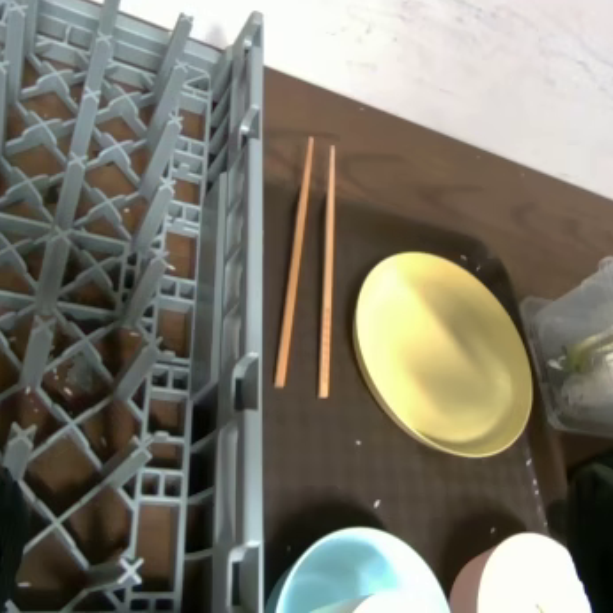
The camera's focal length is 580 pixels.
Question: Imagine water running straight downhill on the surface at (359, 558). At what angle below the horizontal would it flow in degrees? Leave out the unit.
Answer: 65

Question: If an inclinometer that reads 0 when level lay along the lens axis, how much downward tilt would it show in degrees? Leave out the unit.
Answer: 51

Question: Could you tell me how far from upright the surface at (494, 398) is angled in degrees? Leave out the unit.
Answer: 80

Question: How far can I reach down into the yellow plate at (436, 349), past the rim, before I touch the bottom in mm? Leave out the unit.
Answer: 16

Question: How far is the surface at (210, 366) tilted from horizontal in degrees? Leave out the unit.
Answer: 80

